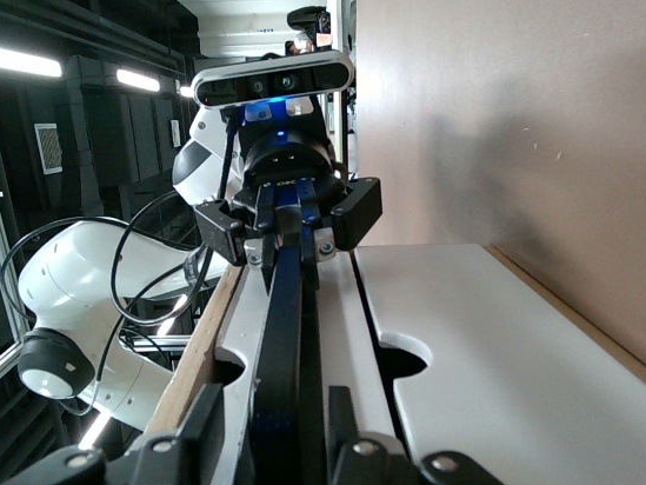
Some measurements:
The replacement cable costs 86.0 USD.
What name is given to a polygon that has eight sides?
An octagon
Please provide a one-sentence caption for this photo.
A robotic arm with a black gripper is positioned over a white surface.
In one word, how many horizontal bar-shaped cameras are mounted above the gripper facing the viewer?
One
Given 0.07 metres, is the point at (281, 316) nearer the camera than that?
No.
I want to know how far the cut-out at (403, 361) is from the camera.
0.216 metres.
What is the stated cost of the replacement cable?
86.0 USD
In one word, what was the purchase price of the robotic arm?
Unknown
